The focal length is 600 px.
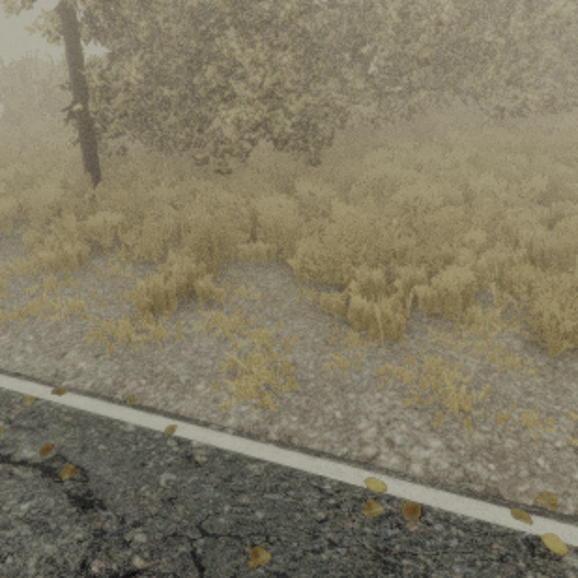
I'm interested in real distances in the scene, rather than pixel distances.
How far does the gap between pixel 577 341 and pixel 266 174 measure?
19.0 ft

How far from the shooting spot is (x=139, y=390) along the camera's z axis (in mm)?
5605

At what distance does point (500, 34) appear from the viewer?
411 inches

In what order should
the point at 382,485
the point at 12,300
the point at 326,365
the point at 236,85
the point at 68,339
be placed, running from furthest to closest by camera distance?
the point at 236,85, the point at 12,300, the point at 68,339, the point at 326,365, the point at 382,485

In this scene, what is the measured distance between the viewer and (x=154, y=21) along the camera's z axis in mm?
9131

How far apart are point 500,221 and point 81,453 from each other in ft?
19.2

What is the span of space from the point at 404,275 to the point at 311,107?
177 inches

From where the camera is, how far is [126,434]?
16.1 ft

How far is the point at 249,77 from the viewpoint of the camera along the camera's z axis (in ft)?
28.6

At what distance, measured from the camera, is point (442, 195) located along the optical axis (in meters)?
8.93

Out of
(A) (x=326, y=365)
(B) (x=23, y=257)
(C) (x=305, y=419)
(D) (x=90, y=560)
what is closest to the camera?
(D) (x=90, y=560)

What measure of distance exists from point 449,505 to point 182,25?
9.06m

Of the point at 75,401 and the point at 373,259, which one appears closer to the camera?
the point at 75,401

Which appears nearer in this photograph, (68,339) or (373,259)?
(68,339)

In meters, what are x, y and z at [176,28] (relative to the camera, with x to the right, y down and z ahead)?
(-1.82, -4.22, 9.08)

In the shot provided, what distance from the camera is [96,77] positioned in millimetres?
9017

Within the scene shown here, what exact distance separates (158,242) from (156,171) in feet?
11.3

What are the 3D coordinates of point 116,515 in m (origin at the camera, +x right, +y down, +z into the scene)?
(-1.20, 1.52, 4.20)

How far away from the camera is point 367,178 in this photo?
30.8ft

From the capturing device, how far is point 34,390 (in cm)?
544

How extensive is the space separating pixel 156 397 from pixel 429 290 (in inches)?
119

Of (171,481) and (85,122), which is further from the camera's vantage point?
(85,122)

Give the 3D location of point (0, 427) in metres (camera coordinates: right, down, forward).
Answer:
(-2.45, 1.15, 4.95)
